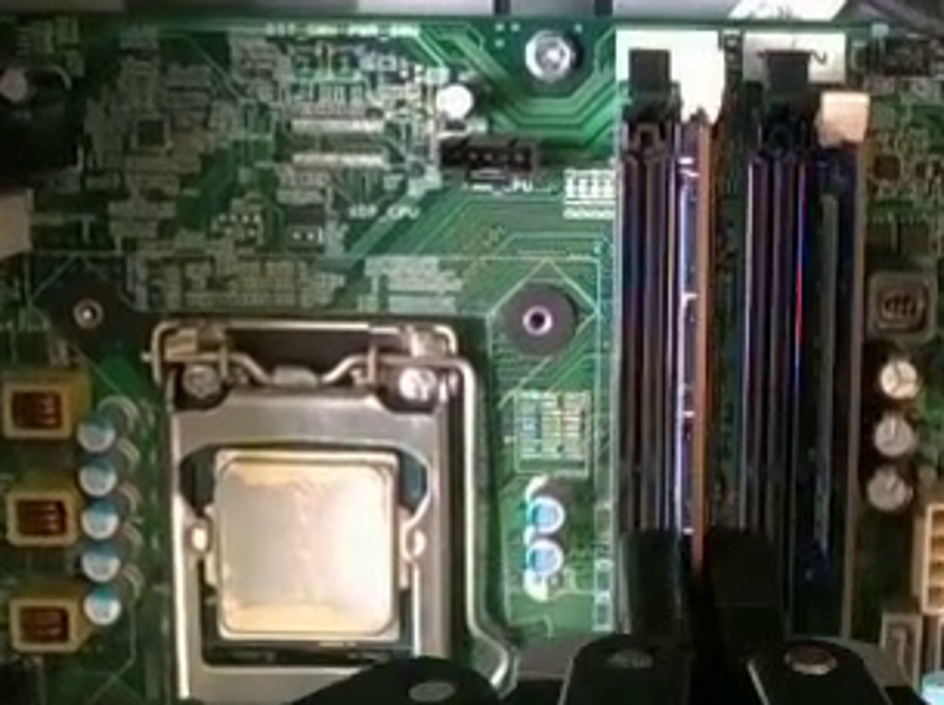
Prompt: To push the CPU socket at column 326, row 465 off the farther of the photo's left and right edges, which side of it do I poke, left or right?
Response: Left

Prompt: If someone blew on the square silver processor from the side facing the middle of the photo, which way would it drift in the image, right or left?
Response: Left

